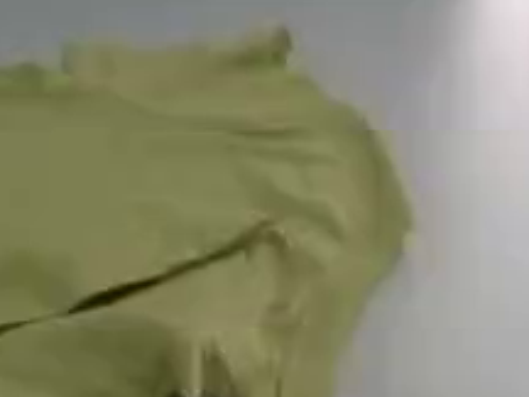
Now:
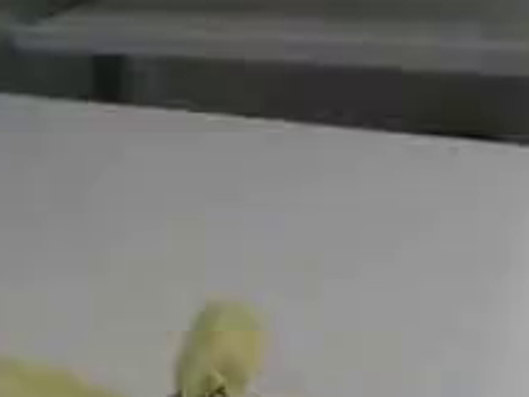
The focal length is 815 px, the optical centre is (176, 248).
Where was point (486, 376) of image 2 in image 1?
[389, 146]
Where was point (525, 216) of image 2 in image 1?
[416, 28]
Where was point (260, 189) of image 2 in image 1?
[177, 22]
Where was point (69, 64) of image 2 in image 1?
out of view
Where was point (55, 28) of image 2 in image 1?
out of view
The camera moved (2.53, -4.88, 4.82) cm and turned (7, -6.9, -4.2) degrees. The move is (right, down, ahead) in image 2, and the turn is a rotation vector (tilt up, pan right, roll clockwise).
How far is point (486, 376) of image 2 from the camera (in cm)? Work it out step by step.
In image 1: (389, 146)
Lens distortion: small
Corrected for the turn = (389, 146) rotated by (-7, 6.9, 4.2) degrees = (500, 264)
Disparity in y = 264 - 376 = -112 px
Pixels from centre = 264 - 248 = 16 px
Depth = (focal length * move down - pixels from centre * move ahead) / disparity = (815 * (-4.88) - 16 * 4.82) / (-112) = (-3977.2 - 77.12) / (-112) = -4054.32 / (-112) = 36.2 cm
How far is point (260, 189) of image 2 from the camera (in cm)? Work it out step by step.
In image 1: (177, 22)
Lens distortion: small
Corrected for the turn = (177, 22) rotated by (-7, 6.9, 4.2) degrees = (287, 129)
Disparity in y = 129 - 189 = -60 px
Pixels from centre = 129 - 248 = -119 px
Depth = (focal length * move down - pixels from centre * move ahead) / disparity = (815 * (-4.88) - (-119) * 4.82) / (-60) = (-3977.2 - (-573.58)) / (-60) = -3403.62 / (-60) = 56.7 cm
